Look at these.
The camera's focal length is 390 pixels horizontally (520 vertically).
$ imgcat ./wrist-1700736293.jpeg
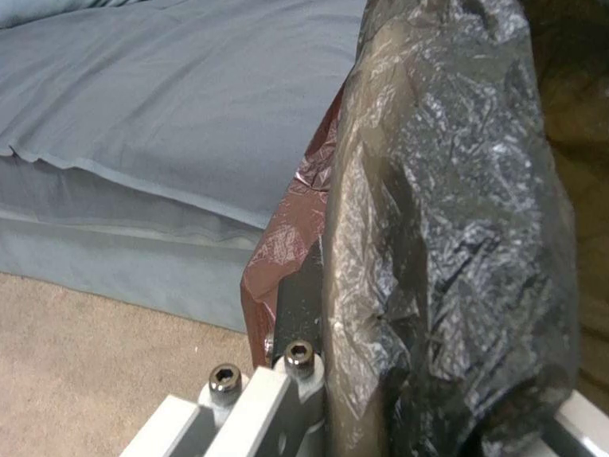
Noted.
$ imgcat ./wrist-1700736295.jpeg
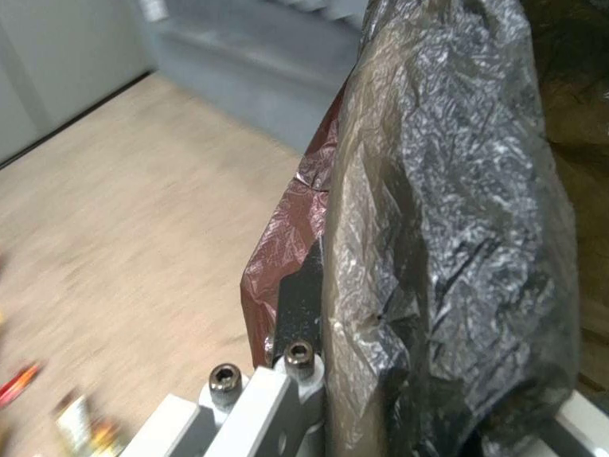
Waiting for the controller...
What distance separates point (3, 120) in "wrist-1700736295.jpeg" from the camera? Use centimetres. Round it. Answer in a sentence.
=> I'd estimate 120 centimetres.
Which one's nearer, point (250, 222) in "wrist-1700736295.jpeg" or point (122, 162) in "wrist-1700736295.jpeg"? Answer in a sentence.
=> Point (250, 222) in "wrist-1700736295.jpeg" is the nearer one.
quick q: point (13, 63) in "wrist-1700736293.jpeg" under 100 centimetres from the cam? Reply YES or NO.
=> YES.
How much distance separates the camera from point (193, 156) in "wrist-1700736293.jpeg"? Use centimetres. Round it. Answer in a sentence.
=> That's 42 centimetres.
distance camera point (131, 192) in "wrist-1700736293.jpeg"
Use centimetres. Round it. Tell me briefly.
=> Roughly 48 centimetres.
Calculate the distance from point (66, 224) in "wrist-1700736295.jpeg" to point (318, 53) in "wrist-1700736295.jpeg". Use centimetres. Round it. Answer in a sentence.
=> They're about 74 centimetres apart.
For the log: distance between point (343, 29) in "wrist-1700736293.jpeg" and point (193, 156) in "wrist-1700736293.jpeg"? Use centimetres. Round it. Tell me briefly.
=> ~24 centimetres
